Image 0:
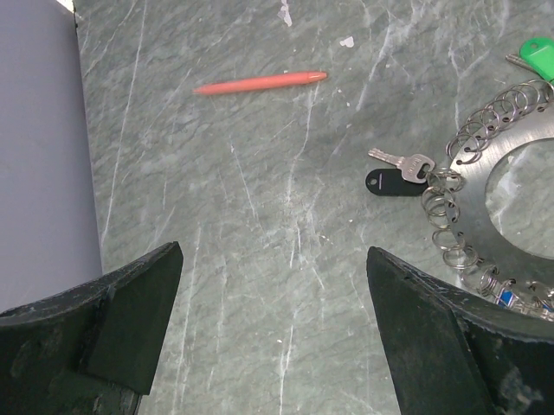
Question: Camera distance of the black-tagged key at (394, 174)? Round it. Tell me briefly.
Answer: Maybe 27 centimeters.

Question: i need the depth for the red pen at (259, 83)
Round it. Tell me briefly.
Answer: Approximately 33 centimeters.

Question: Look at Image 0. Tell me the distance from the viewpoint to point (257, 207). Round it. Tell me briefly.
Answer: 32 centimeters, roughly.

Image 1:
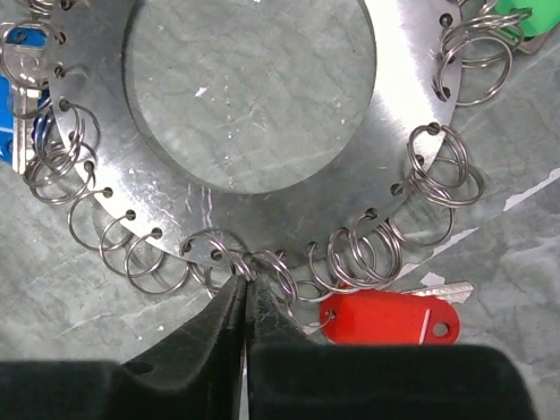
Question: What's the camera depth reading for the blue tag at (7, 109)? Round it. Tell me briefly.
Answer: Roughly 16 centimeters from the viewpoint.

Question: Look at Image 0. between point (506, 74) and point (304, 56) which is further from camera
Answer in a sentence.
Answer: Point (304, 56) is further.

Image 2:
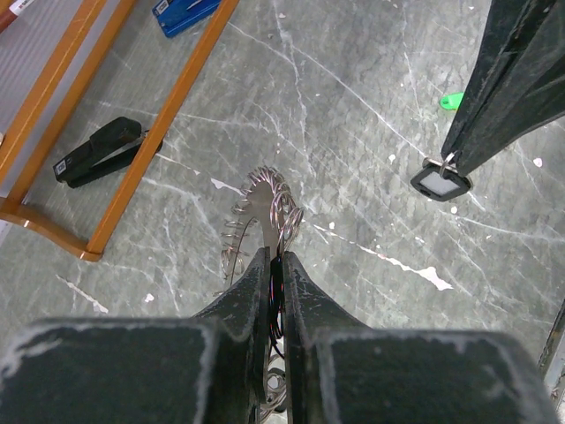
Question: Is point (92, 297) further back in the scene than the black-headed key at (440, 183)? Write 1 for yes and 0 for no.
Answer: 1

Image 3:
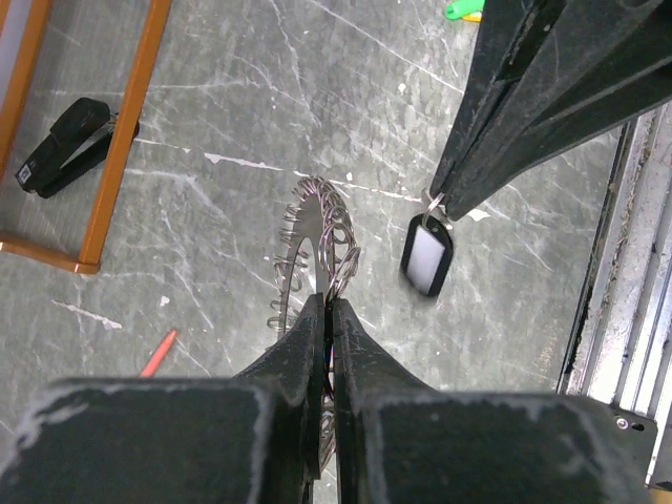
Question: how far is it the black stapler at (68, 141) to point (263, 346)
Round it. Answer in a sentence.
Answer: I get 32 centimeters.

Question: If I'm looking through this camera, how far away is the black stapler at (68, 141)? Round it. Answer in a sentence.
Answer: Its depth is about 46 centimeters.

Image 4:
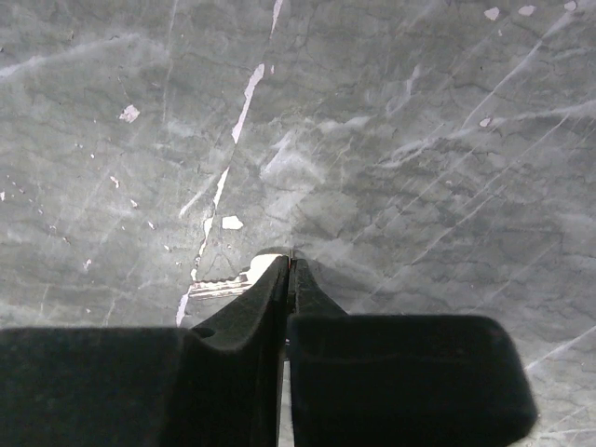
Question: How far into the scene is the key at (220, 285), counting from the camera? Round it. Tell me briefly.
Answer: Depth: 17 centimeters.

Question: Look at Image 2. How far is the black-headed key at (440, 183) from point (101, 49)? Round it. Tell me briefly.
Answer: Estimated: 58 centimeters.

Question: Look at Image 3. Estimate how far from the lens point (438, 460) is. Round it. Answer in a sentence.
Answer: It's roughly 3 centimeters from the lens.

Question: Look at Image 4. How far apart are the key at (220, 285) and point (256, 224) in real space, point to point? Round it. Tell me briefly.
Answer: Approximately 3 centimeters.

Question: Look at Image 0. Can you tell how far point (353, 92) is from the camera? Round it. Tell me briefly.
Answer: Maybe 30 centimeters.

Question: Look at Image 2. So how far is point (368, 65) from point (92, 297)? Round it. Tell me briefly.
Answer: Just about 49 centimeters.

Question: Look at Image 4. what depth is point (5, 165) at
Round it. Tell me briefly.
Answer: Roughly 16 centimeters.

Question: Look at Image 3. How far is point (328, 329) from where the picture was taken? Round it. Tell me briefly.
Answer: About 14 centimeters from the camera.

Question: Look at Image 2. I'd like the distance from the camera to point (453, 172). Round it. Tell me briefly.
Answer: Somewhere near 14 centimeters.

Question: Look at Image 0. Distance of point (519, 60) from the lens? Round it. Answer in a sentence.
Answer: Its depth is about 26 centimeters.

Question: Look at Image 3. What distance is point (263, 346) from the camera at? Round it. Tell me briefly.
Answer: 46 centimeters or so.

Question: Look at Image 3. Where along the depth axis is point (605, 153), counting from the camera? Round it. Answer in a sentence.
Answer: I'd estimate 40 centimeters.

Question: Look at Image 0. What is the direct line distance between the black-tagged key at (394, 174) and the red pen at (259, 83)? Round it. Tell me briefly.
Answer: Best guess: 16 centimeters.

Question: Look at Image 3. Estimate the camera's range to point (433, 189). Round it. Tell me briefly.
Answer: Roughly 14 centimeters.

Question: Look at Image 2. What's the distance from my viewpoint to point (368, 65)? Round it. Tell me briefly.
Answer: Depth: 46 centimeters.

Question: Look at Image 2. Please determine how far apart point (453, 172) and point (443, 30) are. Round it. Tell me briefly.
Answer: Estimated: 40 centimeters.

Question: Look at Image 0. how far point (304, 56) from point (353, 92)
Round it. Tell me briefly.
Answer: Close to 7 centimeters.

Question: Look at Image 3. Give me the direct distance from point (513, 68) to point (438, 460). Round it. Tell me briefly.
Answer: roughly 11 centimeters

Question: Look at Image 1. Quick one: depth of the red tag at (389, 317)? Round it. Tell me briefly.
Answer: Looks like 15 centimeters.

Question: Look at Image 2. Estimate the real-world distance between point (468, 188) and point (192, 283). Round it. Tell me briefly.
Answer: roughly 38 centimeters

